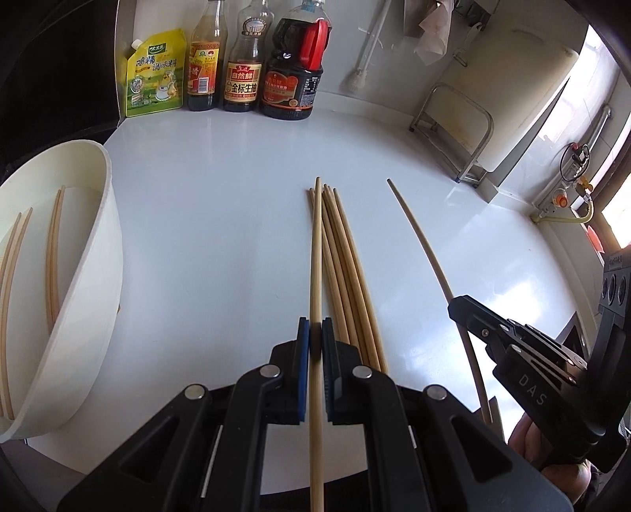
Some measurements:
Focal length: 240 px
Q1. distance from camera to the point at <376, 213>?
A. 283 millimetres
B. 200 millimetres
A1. A. 283 millimetres

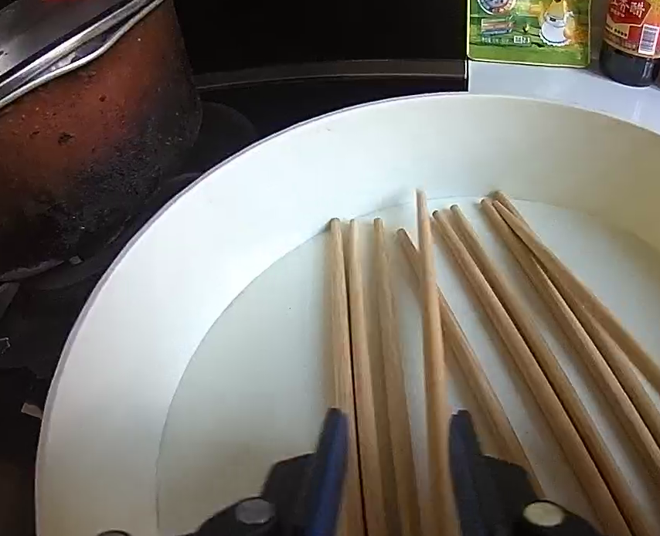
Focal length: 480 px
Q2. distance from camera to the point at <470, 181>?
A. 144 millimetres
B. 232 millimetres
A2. B. 232 millimetres

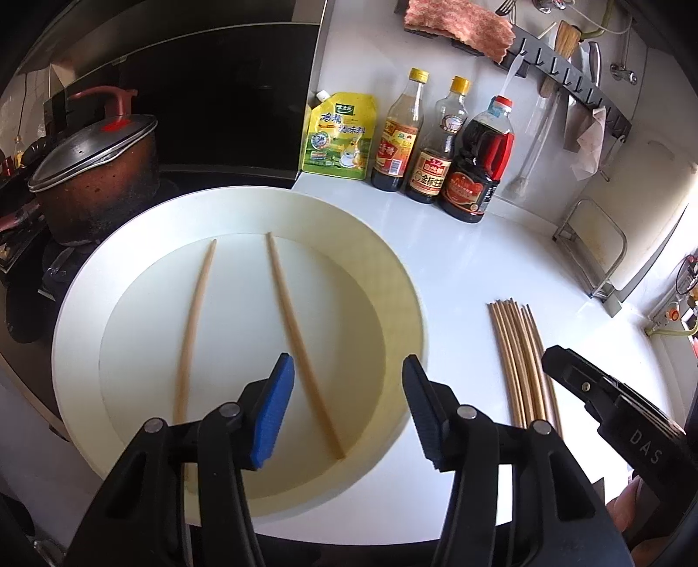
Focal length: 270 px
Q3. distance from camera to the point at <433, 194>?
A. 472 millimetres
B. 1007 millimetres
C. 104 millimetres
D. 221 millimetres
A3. A. 472 millimetres

